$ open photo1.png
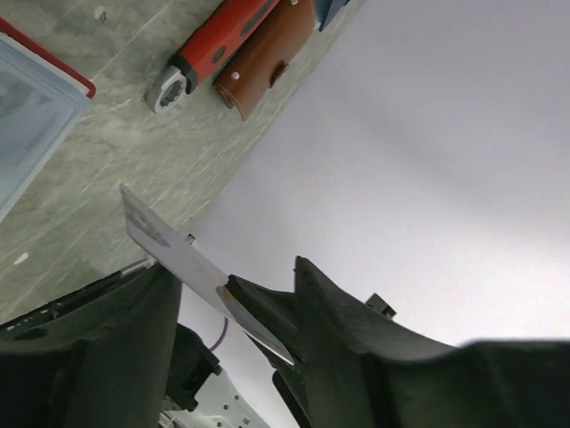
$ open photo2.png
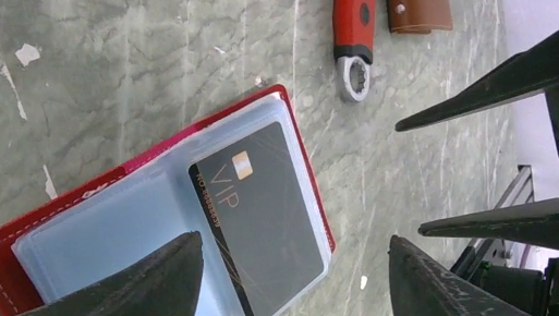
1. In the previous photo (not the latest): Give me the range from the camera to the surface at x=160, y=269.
~12.2 cm
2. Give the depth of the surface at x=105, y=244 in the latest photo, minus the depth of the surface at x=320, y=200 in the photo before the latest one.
-51.4 cm
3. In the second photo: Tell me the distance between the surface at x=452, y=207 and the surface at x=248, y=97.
~29.1 cm
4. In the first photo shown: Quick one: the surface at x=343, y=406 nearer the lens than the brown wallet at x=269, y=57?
yes
